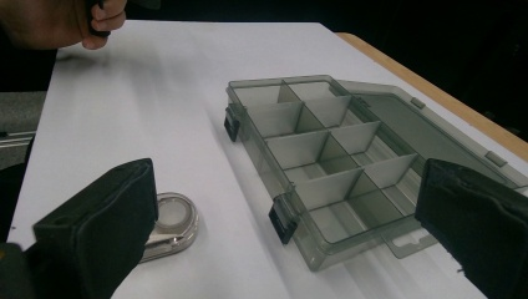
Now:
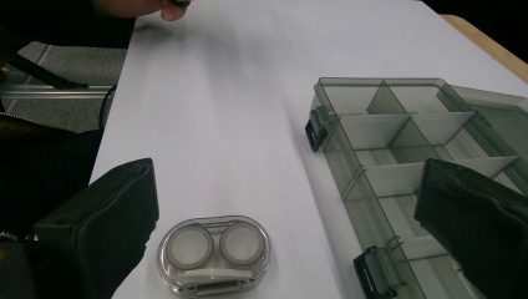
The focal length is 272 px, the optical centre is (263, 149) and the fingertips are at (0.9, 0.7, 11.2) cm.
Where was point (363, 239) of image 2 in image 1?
[272, 195]
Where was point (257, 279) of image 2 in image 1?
[186, 239]
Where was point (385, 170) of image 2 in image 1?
[284, 140]
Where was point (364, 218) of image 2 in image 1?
[272, 180]
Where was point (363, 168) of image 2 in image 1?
[264, 141]
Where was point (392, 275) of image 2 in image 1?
[290, 210]
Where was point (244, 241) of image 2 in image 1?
[174, 211]
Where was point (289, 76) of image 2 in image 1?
[209, 87]
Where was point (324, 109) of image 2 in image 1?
[234, 105]
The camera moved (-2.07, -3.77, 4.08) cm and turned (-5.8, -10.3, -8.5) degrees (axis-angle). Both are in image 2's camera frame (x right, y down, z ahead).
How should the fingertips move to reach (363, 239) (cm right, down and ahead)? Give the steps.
In image 1: (272, 195)
Lens distortion: small
Corrected for the turn = (272, 195) rotated by (5.8, 10.3, 8.5) degrees = (316, 172)
Disparity in y = 172 - 239 = -67 px
Pixels from centre = 172 - 149 = 23 px
Depth = (focal length * move down - pixels from centre * move ahead) / disparity = (272 * (-3.77) - 23 * 4.08) / (-67) = (-1025.44 - 93.84) / (-67) = -1119.28 / (-67) = 16.7 cm
Right of the camera = (x - centre x) * depth / focal length = (363 - 263) * 16.7 / 272 = 6.1 cm
Down from the camera = (y - centre y) * depth / focal length = (239 - 149) * 16.7 / 272 = 5.5 cm
From the fingertips = (right, down, depth) - fingertips = (6.1, 5.5, 16.7) - (0.9, 0.7, 11.2) = (5.2, 4.8, 5.5) cm
Between the fingers? no
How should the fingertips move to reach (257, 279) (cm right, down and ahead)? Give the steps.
In image 1: (186, 239)
Lens distortion: small
Corrected for the turn = (186, 239) rotated by (5.8, 10.3, 8.5) degrees = (228, 199)
Disparity in y = 199 - 279 = -80 px
Pixels from centre = 199 - 149 = 50 px
Depth = (focal length * move down - pixels from centre * move ahead) / disparity = (272 * (-3.77) - 50 * 4.08) / (-80) = (-1025.44 - 204) / (-80) = -1229.44 / (-80) = 15.4 cm
Right of the camera = (x - centre x) * depth / focal length = (257 - 263) * 15.4 / 272 = -0.3 cm
Down from the camera = (y - centre y) * depth / focal length = (279 - 149) * 15.4 / 272 = 7.4 cm
From the fingertips = (right, down, depth) - fingertips = (-0.3, 7.4, 15.4) - (0.9, 0.7, 11.2) = (-1.2, 6.7, 4.2) cm
Between the fingers? no
